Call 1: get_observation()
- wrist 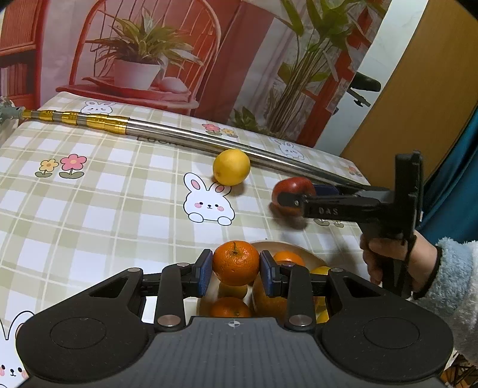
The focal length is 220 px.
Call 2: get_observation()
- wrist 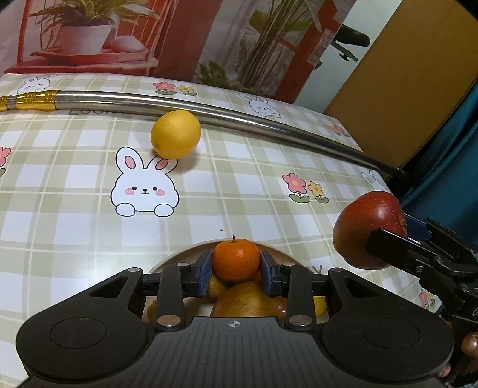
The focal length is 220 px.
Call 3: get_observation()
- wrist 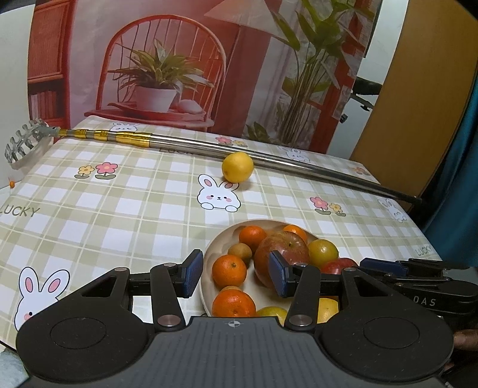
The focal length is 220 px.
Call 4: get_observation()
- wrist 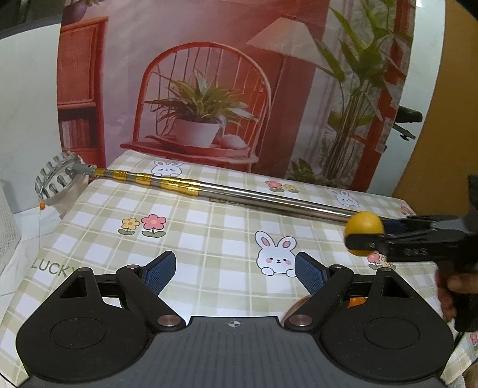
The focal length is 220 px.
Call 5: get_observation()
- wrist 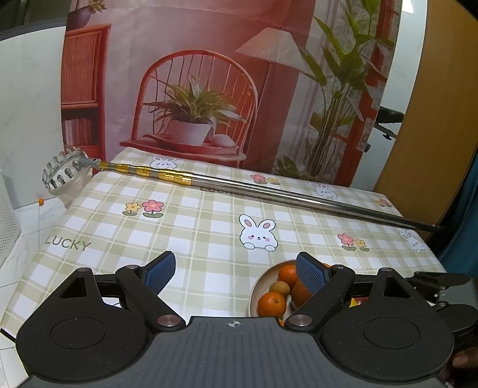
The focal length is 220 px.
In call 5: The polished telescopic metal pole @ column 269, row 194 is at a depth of 504 millimetres.
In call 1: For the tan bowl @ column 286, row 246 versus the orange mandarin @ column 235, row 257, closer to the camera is the orange mandarin.
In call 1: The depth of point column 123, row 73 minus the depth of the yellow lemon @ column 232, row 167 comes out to 190 millimetres.
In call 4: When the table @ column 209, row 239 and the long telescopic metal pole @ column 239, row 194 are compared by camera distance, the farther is the long telescopic metal pole.
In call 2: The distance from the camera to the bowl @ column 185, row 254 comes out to 168 millimetres.
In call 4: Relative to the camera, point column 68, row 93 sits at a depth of 522 millimetres.
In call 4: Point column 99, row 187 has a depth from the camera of 401 millimetres.
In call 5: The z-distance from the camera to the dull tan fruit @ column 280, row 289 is 283 millimetres.
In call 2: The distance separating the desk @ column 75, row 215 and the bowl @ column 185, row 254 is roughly 113 millimetres.
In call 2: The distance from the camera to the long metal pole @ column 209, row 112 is 301 millimetres.
